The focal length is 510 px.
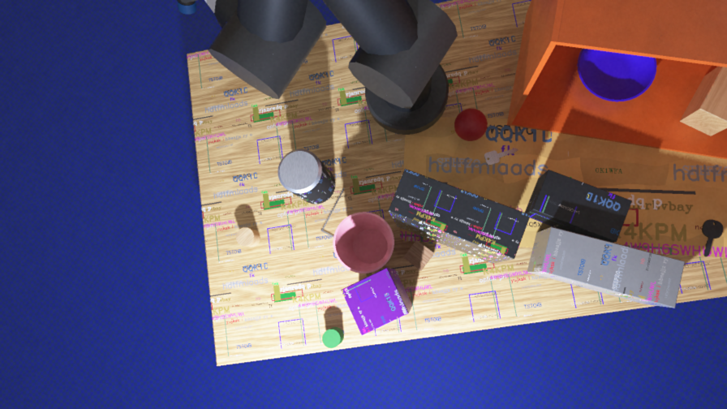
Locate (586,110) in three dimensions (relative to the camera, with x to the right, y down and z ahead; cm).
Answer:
(35.7, -15.0, 81.0)

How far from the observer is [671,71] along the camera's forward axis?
803 millimetres

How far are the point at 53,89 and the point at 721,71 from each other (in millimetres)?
1810

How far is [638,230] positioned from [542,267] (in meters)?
0.20

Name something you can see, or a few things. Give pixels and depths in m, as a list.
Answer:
- cube (419,255): 0.783 m
- can (306,176): 0.734 m
- cylinder (333,337): 0.782 m
- box (606,267): 0.686 m

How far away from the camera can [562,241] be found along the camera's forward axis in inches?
27.46

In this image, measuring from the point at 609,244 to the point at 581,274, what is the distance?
5.6 centimetres

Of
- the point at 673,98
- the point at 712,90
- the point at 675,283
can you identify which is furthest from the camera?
the point at 673,98

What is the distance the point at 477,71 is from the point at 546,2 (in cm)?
22.9

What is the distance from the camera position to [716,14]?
1.699 ft

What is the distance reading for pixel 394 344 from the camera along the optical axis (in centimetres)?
141.9

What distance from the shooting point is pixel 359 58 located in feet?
2.13

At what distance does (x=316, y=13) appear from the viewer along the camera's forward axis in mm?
618

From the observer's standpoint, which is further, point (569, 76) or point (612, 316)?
point (612, 316)

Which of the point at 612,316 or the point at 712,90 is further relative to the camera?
the point at 612,316

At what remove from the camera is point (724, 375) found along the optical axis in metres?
1.31

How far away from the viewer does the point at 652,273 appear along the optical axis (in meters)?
0.68

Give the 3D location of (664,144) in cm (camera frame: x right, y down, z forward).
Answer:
(46.8, -9.3, 78.8)
